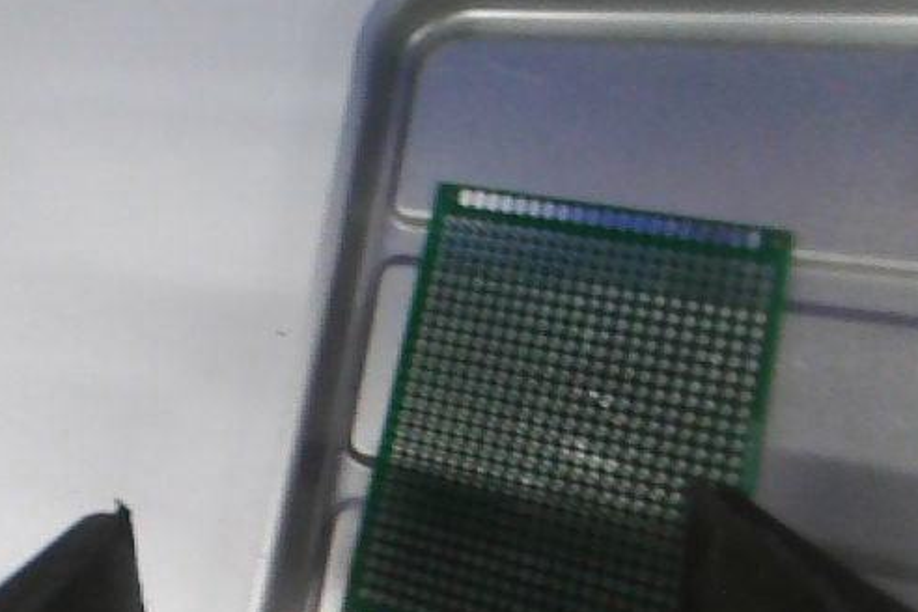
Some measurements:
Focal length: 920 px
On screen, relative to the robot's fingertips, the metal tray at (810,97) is higher.
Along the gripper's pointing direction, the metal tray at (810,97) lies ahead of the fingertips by 0.060 metres.
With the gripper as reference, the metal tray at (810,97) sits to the right.
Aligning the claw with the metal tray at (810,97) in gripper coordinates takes 0.066 metres right and 0.051 metres up.
